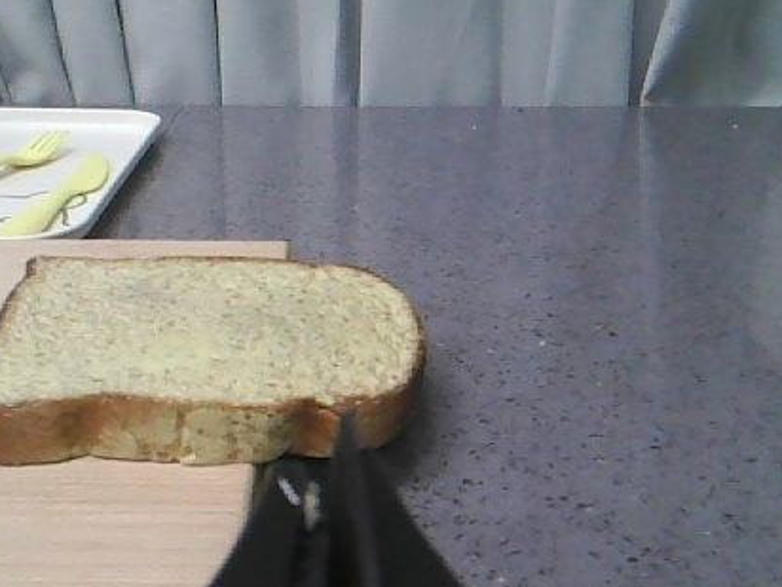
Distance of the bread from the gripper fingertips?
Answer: 0.183 m
